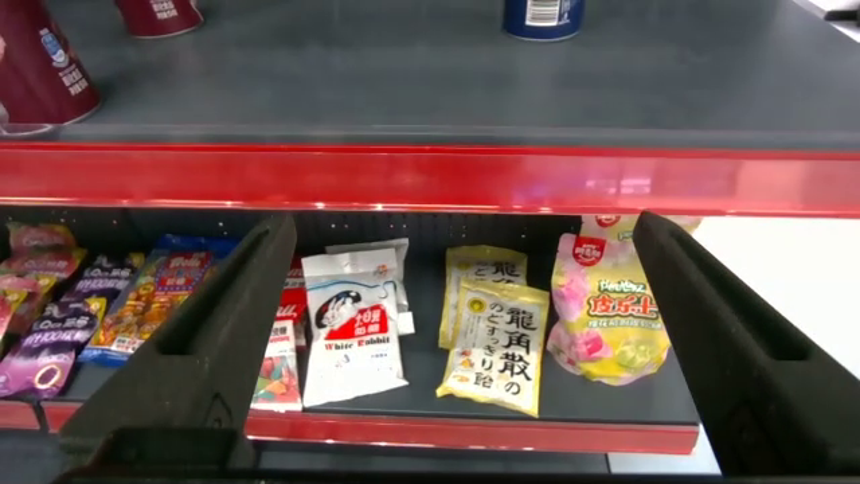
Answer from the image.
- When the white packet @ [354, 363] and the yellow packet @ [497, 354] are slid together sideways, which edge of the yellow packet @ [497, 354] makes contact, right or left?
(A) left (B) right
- A
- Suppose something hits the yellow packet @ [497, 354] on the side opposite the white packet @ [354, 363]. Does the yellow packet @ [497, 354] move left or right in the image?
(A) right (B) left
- B
